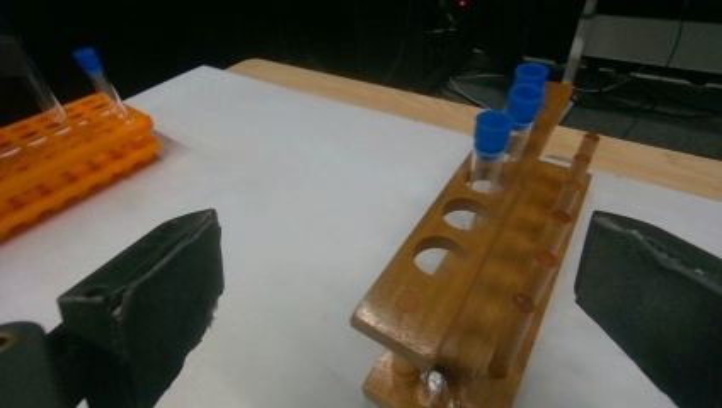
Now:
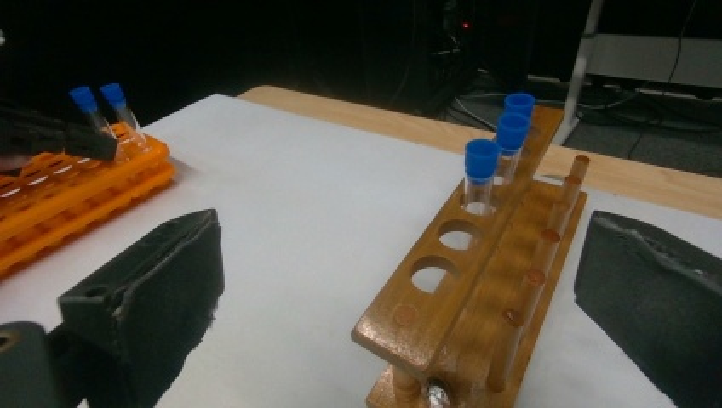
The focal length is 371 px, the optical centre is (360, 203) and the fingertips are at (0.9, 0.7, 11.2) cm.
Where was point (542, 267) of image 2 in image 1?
[550, 249]
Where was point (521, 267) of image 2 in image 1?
[524, 250]
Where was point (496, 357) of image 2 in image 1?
[501, 343]
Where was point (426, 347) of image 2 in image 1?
[432, 334]
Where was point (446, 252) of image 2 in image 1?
[452, 232]
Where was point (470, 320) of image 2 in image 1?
[472, 304]
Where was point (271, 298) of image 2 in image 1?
[264, 281]
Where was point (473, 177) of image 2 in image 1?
[483, 151]
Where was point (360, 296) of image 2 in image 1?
[356, 279]
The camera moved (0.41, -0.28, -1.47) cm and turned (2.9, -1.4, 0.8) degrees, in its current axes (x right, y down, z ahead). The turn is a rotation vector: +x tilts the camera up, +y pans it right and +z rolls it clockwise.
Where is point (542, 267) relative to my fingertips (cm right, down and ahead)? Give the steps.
In image 1: (550, 249)
Lens distortion: small
Corrected for the turn = (550, 249) rotated by (-2.9, 1.4, -0.8) degrees = (564, 266)
Parallax in x = 564 - 542 = 22 px
Pixels from centre = 564 - 360 = 204 px
Depth = (focal length * move right - pixels from centre * move ahead) / parallax = (371 * 0.41 - 204 * (-1.47)) / 22 = (152.11 - (-299.88)) / 22 = 451.99 / 22 = 20.5 cm
Right of the camera = (x - centre x) * depth / focal length = (542 - 360) * 20.5 / 371 = 10.1 cm
Down from the camera = (y - centre y) * depth / focal length = (267 - 203) * 20.5 / 371 = 3.5 cm
From the fingertips = (right, down, depth) - fingertips = (10.1, 3.5, 20.5) - (0.9, 0.7, 11.2) = (9.2, 2.8, 9.3) cm
If I closed now, would that point be between the fingertips? no
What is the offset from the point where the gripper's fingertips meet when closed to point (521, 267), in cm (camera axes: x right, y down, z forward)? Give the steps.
In image 1: (524, 250)
Lens distortion: small
Corrected for the turn = (524, 250) rotated by (-2.9, 1.4, -0.8) degrees = (537, 267)
Parallax in x = 537 - 521 = 16 px
Pixels from centre = 537 - 360 = 177 px
Depth = (focal length * move right - pixels from centre * move ahead) / parallax = (371 * 0.41 - 177 * (-1.47)) / 16 = (152.11 - (-260.19)) / 16 = 412.3 / 16 = 25.8 cm
Right of the camera = (x - centre x) * depth / focal length = (521 - 360) * 25.8 / 371 = 11.2 cm
Down from the camera = (y - centre y) * depth / focal length = (267 - 203) * 25.8 / 371 = 4.5 cm
From the fingertips = (right, down, depth) - fingertips = (11.2, 4.5, 25.8) - (0.9, 0.7, 11.2) = (10.3, 3.8, 14.6) cm
If I closed now, would that point be between the fingertips? no
